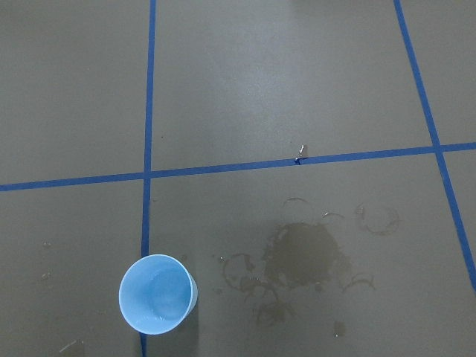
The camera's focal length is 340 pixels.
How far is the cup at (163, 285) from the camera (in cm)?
38.7
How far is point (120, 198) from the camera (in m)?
0.47
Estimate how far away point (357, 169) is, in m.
0.46
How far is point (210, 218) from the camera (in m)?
0.46
